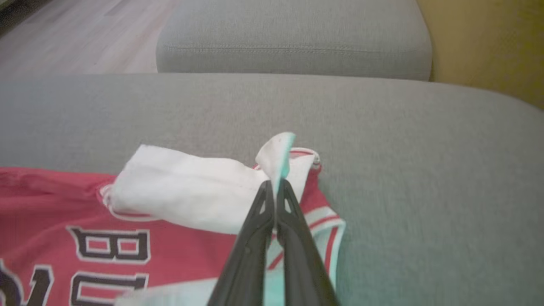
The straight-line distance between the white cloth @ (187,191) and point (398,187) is 16.4 cm.
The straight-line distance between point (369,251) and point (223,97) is 22.0 cm.
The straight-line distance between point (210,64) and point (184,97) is 18.6 cm.
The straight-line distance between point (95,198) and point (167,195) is 7.4 cm.
